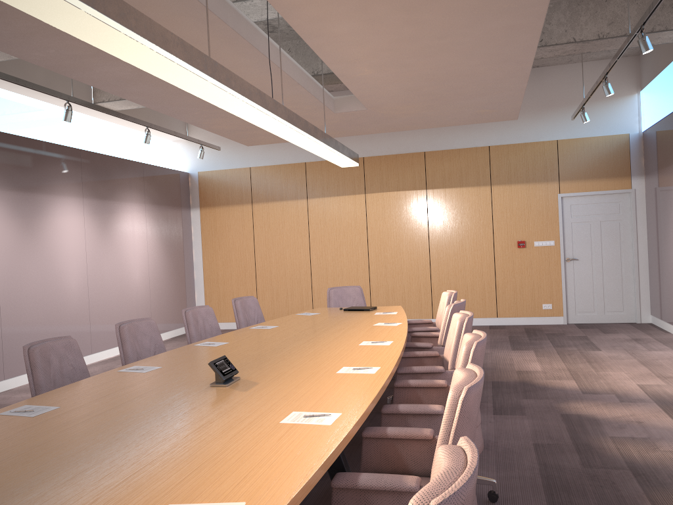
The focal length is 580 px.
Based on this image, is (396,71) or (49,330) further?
(49,330)

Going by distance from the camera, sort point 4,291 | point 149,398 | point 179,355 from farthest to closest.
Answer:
1. point 4,291
2. point 179,355
3. point 149,398

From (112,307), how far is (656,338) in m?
7.81

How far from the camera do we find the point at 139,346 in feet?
15.8

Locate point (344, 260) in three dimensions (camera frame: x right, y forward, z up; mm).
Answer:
(148, 10529, -137)

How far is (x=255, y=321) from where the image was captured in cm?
676

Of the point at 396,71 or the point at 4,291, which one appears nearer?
the point at 396,71

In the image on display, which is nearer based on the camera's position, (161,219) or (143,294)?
(143,294)

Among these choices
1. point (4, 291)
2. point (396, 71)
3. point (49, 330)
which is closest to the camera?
point (396, 71)

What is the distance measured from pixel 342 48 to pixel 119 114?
351cm

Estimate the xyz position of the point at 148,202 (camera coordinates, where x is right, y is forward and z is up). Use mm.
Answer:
(-3182, 9848, 838)

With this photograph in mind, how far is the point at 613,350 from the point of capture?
24.0ft

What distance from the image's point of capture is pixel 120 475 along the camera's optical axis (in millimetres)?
1982

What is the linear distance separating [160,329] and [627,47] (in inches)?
317

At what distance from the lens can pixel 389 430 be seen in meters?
2.71

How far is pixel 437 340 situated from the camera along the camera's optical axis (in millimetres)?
5482

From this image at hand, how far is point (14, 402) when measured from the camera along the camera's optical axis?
6192 mm

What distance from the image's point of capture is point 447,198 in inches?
396

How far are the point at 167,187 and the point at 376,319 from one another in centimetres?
617

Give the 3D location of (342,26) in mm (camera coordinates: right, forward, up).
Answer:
(41, 4276, 1656)

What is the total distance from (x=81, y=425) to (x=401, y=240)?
26.4 feet

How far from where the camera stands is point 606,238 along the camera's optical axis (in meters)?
9.49

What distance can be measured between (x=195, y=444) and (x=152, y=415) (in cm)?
53
